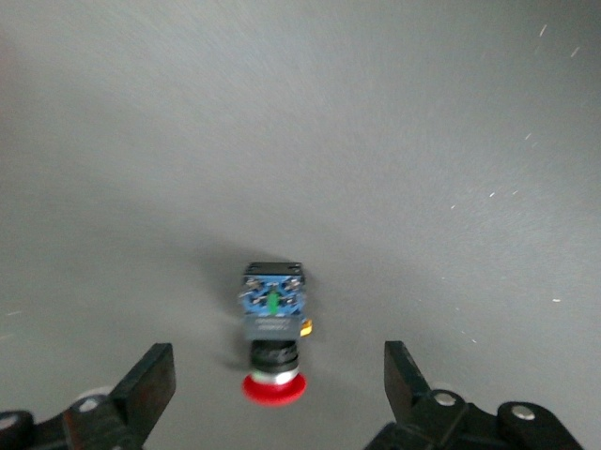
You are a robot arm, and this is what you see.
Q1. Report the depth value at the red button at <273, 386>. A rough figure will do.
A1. About 214 mm.

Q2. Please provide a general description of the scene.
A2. A small device with a blue section, a black collar and a red cap lies on a plain grey surface. Two black gripper fingers with visible metal screws extend into the view from the lower corners. The surface is otherwise largely bare, with a few small light marks.

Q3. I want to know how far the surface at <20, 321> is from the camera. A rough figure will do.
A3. About 233 mm.

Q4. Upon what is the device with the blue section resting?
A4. A plain grey surface.

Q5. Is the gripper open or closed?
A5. It is open.

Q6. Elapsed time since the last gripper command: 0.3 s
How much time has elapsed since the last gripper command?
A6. The elapsed time since the last gripper command is 0.3 s.

